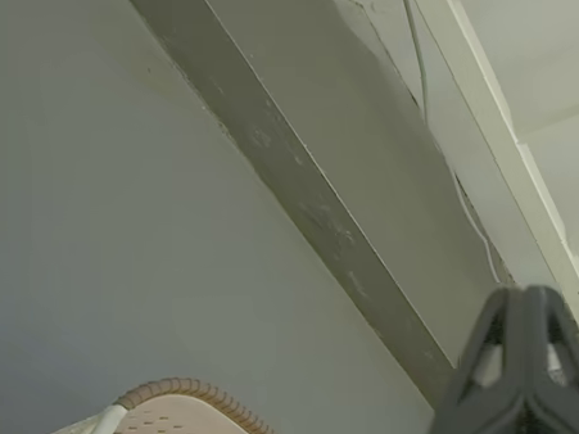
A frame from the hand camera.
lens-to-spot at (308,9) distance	0.809 metres
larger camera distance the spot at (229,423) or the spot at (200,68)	the spot at (200,68)
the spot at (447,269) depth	0.887 metres
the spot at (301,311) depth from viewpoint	0.731 metres
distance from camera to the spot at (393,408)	0.803 metres
